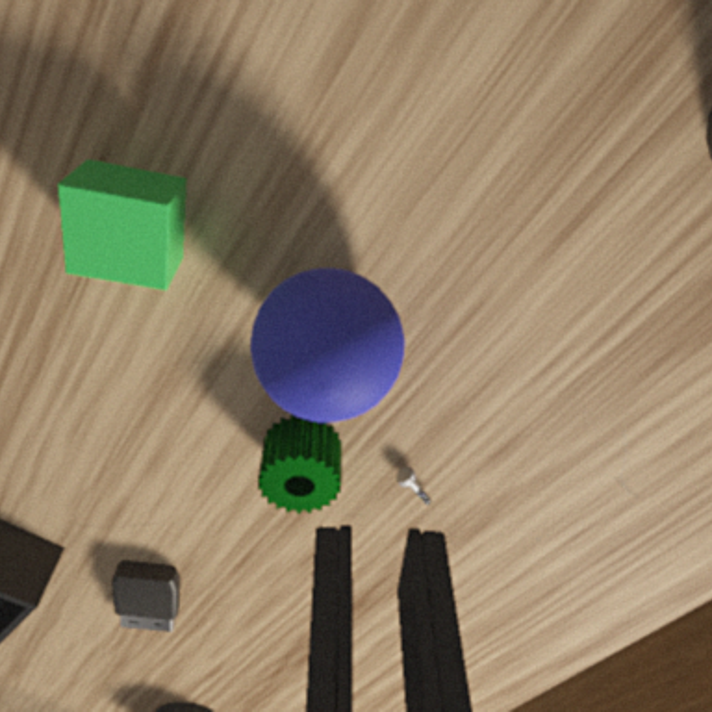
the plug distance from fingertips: 16.3 cm.
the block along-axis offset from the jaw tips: 5.9 cm.
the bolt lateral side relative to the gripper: Right.
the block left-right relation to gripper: Left.
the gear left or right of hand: Left.
